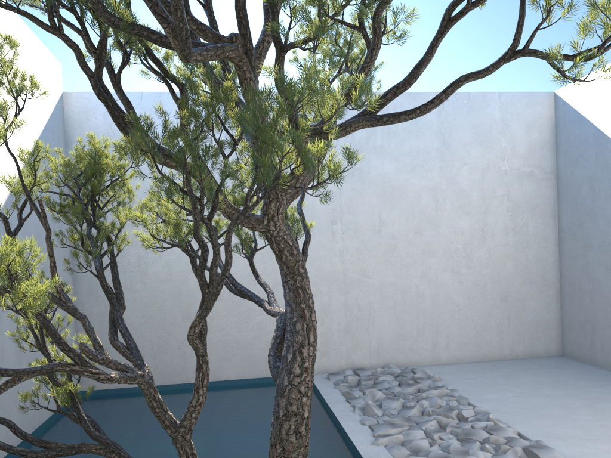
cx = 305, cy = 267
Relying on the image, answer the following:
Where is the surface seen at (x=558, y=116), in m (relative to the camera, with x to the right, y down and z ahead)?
(2.60, -1.55, 5.43)

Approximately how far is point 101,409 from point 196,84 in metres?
3.50

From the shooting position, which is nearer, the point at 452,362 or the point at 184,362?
the point at 184,362

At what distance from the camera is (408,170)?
17.3 ft

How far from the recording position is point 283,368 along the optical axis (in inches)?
84.8

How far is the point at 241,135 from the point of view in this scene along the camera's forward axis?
64.2 inches

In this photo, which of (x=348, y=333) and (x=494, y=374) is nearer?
(x=494, y=374)

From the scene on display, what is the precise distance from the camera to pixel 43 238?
163 inches

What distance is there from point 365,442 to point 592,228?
129 inches

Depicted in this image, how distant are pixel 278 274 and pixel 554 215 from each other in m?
2.95

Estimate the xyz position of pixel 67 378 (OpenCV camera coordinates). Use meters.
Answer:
(-1.07, 0.50, 2.36)

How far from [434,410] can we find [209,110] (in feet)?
9.44

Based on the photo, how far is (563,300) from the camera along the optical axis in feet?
18.0

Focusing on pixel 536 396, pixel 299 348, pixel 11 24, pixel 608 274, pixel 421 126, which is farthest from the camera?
pixel 421 126

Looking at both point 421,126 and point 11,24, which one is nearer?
point 11,24

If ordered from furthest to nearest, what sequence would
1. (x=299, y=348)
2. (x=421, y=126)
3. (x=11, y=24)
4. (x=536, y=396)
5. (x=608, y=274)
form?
(x=421, y=126)
(x=608, y=274)
(x=536, y=396)
(x=11, y=24)
(x=299, y=348)

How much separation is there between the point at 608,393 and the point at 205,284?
366 centimetres

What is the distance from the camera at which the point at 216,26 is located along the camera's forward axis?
2091 mm

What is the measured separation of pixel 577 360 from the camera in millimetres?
5277

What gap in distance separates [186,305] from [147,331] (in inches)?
17.2

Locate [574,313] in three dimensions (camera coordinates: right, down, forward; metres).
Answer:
(2.71, 0.47, 5.32)

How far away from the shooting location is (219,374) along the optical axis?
16.6 ft

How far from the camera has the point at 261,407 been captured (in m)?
4.28
